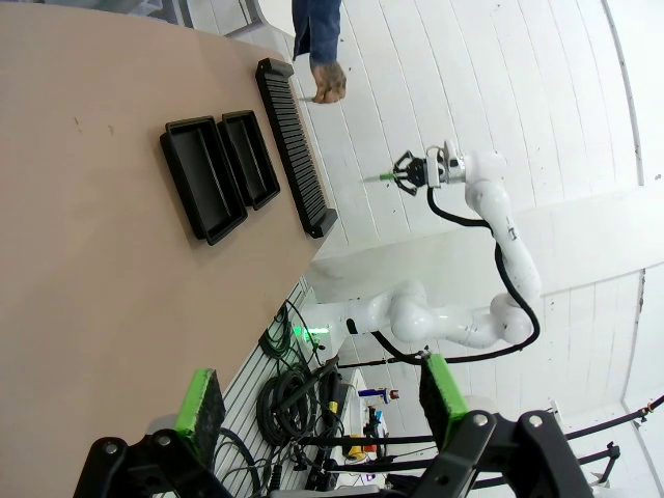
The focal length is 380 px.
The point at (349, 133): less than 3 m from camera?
yes
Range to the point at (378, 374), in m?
2.56 m
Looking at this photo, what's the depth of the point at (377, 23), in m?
1.78 m
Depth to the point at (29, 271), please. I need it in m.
0.27 m
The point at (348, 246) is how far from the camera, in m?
2.31 m
